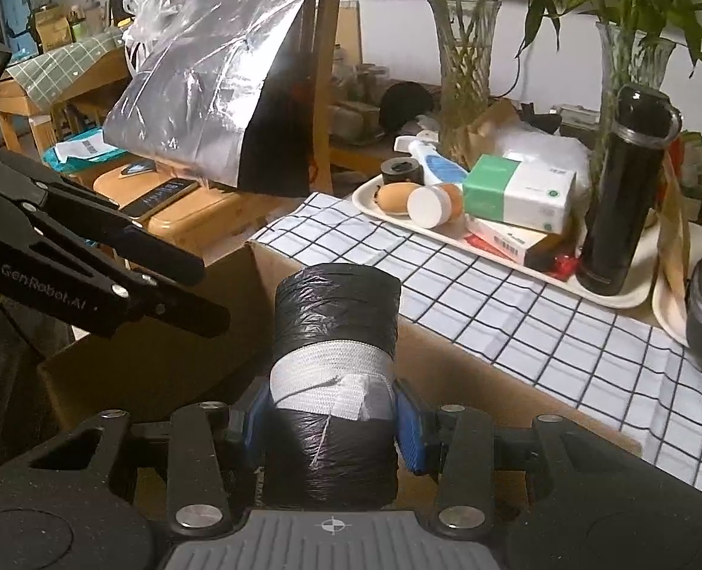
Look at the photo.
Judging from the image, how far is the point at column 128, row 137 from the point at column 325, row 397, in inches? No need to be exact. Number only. 37
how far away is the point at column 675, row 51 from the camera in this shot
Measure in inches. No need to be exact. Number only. 28
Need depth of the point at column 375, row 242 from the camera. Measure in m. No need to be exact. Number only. 0.58
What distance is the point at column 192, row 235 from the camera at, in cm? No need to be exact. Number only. 73
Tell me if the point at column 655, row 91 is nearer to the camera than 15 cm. no
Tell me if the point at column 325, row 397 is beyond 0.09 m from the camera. yes
